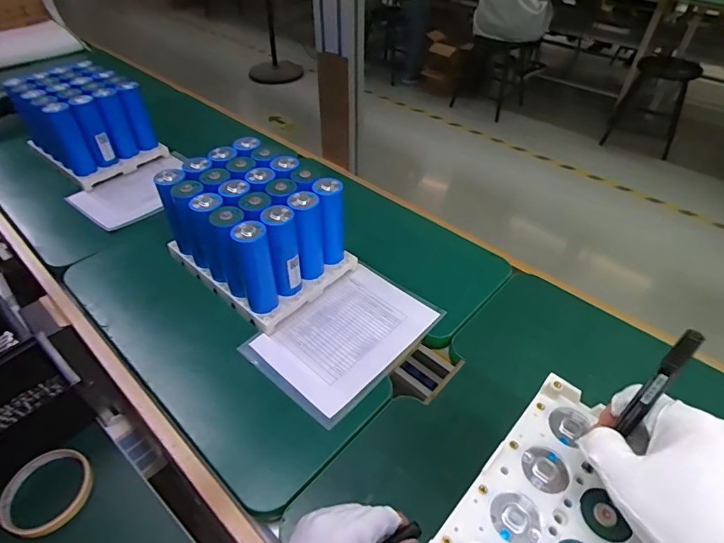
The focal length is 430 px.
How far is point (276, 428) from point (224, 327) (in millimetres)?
162

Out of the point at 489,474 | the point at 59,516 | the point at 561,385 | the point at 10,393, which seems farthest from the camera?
the point at 10,393

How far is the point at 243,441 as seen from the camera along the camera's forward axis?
0.477 metres

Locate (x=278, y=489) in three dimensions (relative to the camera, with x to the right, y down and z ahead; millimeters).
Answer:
(-84, 221, 438)

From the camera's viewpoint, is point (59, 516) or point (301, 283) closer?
point (59, 516)

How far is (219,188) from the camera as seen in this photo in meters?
0.563

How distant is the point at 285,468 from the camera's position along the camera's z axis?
454 millimetres

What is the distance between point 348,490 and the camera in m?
0.429

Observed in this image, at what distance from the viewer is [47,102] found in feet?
2.750

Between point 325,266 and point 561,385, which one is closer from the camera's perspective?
point 561,385

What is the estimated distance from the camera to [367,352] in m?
0.555

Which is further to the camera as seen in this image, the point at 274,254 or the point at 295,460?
the point at 274,254

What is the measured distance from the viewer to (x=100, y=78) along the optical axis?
2.532 ft

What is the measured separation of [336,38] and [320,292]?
42.9cm

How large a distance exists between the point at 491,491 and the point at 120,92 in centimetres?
83.7

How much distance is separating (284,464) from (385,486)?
108 millimetres

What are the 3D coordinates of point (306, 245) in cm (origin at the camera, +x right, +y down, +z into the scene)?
(-7.3, -3.4, 56.6)

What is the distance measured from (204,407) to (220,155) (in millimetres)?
342

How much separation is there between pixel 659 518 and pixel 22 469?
598mm

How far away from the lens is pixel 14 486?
0.474 meters

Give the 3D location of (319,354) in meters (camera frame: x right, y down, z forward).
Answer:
(-0.055, 0.107, 0.554)

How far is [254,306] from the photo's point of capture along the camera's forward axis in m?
0.576

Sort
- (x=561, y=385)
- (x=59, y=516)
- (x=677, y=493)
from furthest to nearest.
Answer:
(x=59, y=516), (x=561, y=385), (x=677, y=493)
